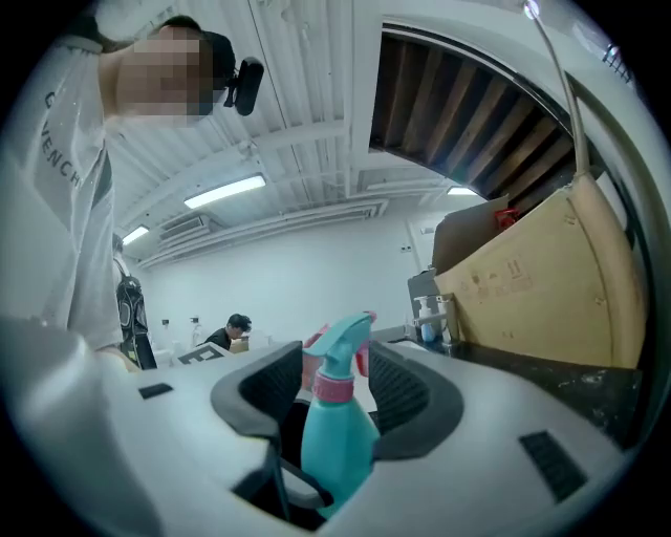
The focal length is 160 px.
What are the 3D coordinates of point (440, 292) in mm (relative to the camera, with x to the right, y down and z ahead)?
(389, 89, 517)

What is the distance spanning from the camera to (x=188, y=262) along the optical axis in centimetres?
280.4

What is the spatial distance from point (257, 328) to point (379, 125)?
3407 millimetres

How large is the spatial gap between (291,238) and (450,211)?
325.3cm

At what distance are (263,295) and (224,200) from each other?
172.6cm

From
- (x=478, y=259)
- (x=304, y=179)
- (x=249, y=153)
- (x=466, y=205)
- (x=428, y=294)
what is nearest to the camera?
(x=478, y=259)

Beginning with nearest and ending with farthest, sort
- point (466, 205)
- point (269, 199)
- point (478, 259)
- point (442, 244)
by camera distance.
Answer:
point (478, 259) < point (442, 244) < point (269, 199) < point (466, 205)

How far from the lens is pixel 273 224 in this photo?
2579mm

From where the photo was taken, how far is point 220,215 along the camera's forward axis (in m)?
2.486

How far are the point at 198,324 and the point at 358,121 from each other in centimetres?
409.2

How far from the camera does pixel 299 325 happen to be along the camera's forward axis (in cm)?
245.8

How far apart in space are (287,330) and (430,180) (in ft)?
11.109

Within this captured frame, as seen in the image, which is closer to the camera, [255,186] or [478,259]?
[478,259]

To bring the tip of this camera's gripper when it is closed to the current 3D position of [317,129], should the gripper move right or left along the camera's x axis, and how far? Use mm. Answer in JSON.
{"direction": "left", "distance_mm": 182}

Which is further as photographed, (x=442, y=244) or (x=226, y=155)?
(x=226, y=155)

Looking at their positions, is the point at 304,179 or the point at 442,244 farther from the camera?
the point at 304,179

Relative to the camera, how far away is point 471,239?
481mm

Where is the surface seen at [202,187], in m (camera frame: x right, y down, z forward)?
(-1.911, -1.168, 1.741)

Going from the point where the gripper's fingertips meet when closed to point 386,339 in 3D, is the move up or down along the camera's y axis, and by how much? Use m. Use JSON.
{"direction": "down", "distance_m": 0.285}

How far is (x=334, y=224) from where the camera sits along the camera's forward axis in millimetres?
2826

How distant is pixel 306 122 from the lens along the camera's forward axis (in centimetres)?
133.0

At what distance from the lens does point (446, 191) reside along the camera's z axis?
2.335 meters

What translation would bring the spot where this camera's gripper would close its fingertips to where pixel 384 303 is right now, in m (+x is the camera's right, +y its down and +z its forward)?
(0.806, 0.529, 2.377)

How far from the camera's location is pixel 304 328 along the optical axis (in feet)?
8.017

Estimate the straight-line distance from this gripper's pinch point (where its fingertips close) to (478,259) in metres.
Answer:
0.401

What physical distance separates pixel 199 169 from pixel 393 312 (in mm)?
3397

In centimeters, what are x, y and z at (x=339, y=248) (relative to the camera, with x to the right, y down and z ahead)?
(6.8, -34.6, 272.4)
